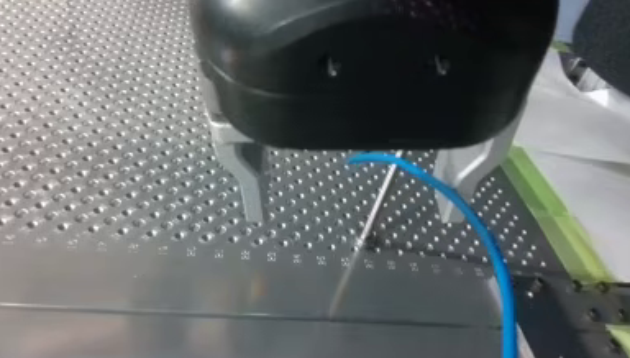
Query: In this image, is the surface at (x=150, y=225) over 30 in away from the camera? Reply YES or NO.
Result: NO.
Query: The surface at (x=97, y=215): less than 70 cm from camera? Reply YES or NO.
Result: YES.
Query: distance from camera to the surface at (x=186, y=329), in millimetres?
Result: 316 mm.
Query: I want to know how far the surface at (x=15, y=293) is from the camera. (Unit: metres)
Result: 0.307 m.
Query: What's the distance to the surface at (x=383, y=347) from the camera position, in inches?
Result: 13.4 in.
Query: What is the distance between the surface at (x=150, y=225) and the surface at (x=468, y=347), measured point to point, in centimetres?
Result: 25.1 cm.
